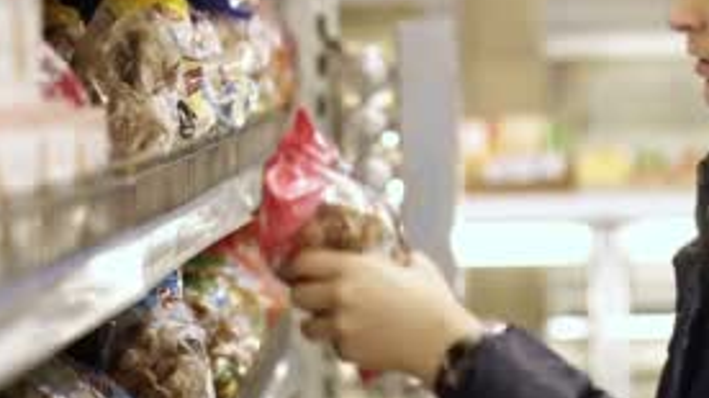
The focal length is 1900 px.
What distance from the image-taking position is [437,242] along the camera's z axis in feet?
8.66

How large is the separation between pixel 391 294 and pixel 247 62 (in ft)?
2.56

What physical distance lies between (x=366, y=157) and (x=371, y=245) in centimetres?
131

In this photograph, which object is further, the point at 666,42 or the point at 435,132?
the point at 666,42

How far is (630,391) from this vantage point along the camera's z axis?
14.6ft

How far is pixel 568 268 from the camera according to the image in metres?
4.89

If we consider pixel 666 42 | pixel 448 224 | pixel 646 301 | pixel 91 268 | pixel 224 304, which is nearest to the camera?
pixel 91 268

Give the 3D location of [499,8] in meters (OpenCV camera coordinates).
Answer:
(0.53, -0.69, 6.92)

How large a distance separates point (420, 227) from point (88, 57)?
103cm

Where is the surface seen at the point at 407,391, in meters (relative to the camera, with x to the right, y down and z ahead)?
(0.07, 0.27, 2.66)

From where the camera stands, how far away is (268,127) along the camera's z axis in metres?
2.20

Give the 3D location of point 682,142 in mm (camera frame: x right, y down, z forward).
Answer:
(1170, -202, 6738)

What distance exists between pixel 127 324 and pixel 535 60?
17.0ft

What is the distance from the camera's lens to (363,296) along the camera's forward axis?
1.45 metres

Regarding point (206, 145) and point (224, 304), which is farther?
point (224, 304)

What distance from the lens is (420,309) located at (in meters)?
1.46

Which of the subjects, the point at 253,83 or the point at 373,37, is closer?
the point at 253,83

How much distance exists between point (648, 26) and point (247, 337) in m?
4.85

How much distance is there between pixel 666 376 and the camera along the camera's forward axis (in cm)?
176

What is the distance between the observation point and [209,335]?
6.86 feet

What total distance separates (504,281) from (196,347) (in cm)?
473

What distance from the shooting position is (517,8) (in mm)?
6914

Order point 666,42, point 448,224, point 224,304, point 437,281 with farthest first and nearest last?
point 666,42
point 448,224
point 224,304
point 437,281
